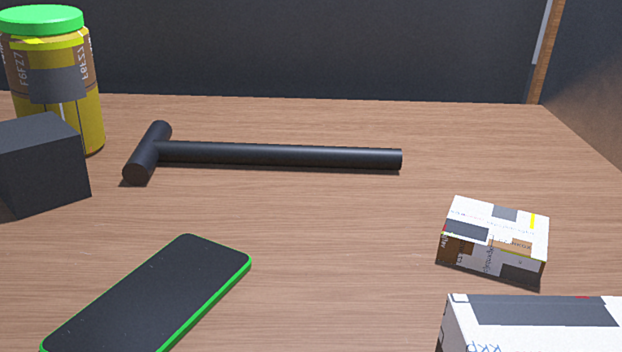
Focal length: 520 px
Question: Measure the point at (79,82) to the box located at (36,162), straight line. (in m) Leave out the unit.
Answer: 0.117

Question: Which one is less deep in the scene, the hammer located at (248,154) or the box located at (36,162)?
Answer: box

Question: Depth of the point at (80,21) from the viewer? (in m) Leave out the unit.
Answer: 0.533

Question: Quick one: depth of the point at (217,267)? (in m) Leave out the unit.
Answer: 0.412

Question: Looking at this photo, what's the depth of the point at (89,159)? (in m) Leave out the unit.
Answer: 0.578

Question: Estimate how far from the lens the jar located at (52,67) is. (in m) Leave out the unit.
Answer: 0.518

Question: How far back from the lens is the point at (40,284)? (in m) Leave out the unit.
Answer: 0.398

